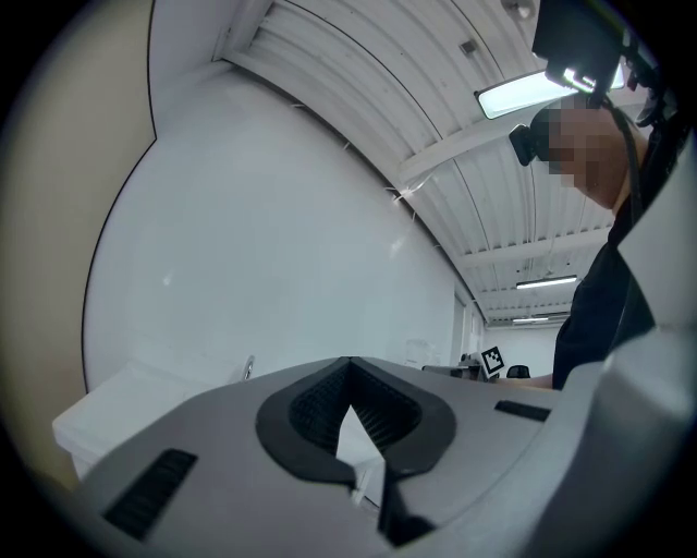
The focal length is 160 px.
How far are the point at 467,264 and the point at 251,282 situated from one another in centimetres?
313.4

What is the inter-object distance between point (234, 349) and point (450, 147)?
2057mm

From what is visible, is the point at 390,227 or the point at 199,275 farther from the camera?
the point at 390,227

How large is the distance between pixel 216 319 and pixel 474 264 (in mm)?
3366

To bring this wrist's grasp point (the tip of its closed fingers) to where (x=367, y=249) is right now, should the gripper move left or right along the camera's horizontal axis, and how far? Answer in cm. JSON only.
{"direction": "right", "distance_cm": 14.2}

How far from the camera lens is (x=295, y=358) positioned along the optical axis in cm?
81.9

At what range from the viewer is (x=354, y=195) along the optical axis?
130.4 cm

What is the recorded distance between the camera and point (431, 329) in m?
1.89

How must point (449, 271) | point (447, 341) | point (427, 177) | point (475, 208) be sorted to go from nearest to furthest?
point (427, 177)
point (475, 208)
point (447, 341)
point (449, 271)

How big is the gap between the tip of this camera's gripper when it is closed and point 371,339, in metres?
1.18

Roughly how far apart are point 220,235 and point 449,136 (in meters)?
1.89

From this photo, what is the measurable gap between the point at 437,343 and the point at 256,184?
250.6 cm

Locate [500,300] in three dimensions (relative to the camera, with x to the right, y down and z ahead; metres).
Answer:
(4.245, 0.624, 3.643)

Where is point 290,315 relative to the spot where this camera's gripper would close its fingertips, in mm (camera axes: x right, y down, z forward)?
(-321, 147, 731)

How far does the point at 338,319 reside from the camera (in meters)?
1.04

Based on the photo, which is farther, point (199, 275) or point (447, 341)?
point (447, 341)

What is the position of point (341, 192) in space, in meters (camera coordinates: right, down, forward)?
(-0.059, -0.676, 1.211)

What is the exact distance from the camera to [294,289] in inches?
34.61

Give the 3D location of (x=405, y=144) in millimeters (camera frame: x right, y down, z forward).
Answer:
(547, -1291, 1288)

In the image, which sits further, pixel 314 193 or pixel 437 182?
pixel 437 182

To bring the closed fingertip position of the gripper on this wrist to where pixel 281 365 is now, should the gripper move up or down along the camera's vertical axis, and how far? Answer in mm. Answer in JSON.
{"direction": "down", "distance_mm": 402}

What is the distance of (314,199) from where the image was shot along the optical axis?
3.410 feet

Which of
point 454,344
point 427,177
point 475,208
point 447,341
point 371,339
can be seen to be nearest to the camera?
point 371,339

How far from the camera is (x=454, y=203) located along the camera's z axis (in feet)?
5.64

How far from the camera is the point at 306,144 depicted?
1047mm

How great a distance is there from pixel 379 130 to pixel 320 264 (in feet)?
4.57

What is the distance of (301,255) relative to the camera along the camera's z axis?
0.93 metres
